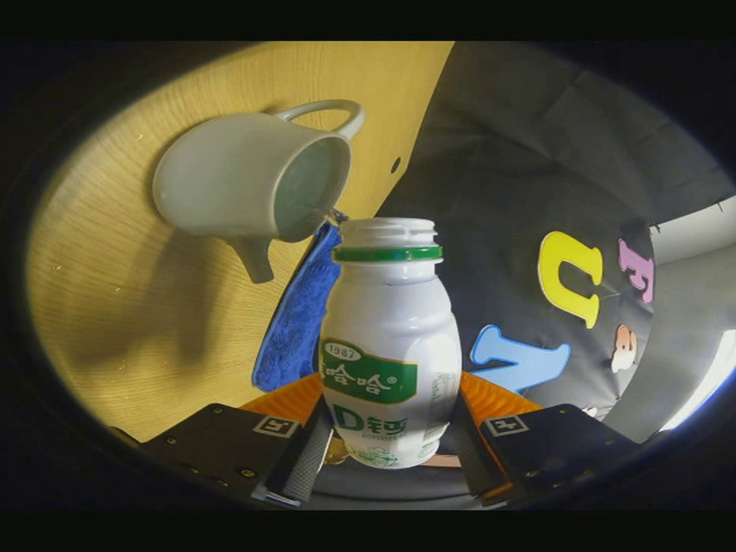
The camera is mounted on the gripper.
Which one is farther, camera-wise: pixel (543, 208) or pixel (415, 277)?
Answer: pixel (543, 208)
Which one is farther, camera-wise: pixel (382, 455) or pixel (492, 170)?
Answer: pixel (492, 170)
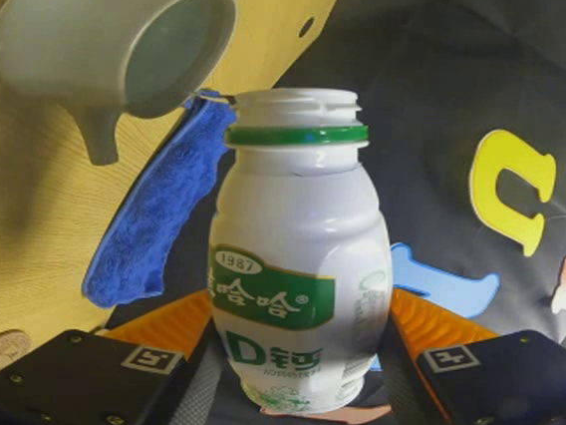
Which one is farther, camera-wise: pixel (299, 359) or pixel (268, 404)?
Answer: pixel (268, 404)
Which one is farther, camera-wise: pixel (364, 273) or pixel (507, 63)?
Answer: pixel (507, 63)
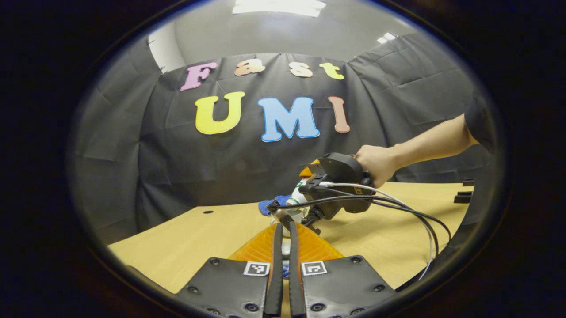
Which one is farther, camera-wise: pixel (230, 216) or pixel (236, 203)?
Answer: pixel (236, 203)
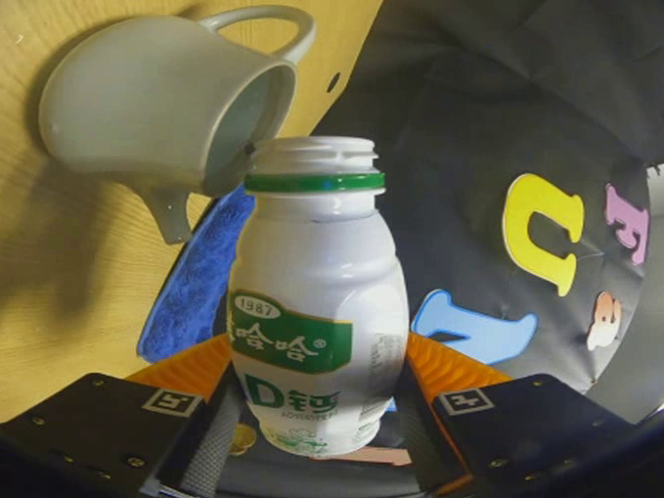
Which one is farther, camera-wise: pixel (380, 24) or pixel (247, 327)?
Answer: pixel (380, 24)
